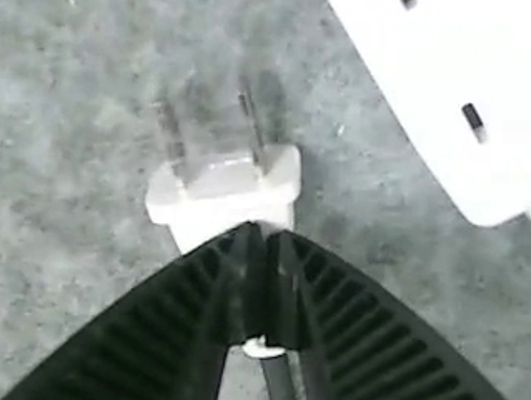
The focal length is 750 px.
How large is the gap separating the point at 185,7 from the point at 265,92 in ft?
0.059

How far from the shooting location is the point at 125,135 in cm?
12.4

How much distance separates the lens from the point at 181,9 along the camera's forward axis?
0.113m

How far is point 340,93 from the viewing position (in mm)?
118

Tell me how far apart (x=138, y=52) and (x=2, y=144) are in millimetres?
28

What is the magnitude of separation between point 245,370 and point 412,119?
0.224 ft

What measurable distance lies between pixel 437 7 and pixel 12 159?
0.244ft

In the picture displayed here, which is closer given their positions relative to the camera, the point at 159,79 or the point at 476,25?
the point at 476,25

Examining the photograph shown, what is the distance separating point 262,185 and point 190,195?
11 millimetres

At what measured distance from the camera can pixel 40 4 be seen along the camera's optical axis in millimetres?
114

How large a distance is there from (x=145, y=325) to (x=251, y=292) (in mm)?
18

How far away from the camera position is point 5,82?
12.0 cm

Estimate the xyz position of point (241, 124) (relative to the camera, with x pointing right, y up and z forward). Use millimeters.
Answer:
(-4, 12, 122)

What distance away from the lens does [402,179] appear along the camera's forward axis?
12.5 centimetres

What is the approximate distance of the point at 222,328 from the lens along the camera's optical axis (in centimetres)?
11.0

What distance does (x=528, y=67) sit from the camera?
95 mm

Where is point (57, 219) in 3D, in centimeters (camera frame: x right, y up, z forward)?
(-3.5, -0.3, 13.3)

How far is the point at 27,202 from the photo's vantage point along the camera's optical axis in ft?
0.430

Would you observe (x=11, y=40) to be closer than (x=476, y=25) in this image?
No

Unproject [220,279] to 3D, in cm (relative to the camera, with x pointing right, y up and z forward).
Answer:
(-0.7, -1.2, 11.3)
